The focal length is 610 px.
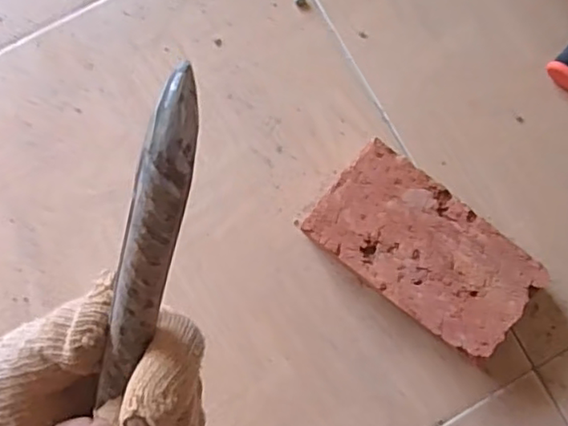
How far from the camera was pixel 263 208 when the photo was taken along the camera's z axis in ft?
1.84

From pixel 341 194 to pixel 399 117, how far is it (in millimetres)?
114

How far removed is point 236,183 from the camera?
565mm

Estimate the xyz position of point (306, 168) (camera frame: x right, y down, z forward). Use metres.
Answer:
(0.024, -0.040, 0.563)

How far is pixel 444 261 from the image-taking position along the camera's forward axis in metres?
0.48

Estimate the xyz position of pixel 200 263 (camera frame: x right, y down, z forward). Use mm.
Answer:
(-69, 44, 545)

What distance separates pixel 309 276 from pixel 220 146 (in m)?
0.14

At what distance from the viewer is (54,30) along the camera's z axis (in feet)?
2.06

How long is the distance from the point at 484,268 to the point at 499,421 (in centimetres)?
14.1

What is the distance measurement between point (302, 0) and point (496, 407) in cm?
41.6

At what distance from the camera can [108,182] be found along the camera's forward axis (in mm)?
577

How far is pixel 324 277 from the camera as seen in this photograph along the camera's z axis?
0.54 meters

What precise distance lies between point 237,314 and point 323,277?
3.21 inches

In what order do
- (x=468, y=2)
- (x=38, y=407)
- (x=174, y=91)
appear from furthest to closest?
(x=468, y=2)
(x=38, y=407)
(x=174, y=91)

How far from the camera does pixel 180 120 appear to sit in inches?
6.86

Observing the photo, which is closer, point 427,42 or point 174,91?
point 174,91

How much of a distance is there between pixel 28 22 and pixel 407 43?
0.36 metres

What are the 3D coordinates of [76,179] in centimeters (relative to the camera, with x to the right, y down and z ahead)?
(-18.7, -3.0, 59.8)

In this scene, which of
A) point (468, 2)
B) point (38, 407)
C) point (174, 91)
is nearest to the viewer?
point (174, 91)

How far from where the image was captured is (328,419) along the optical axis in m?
0.52

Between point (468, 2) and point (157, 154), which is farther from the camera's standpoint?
point (468, 2)

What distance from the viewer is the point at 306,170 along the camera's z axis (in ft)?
1.84
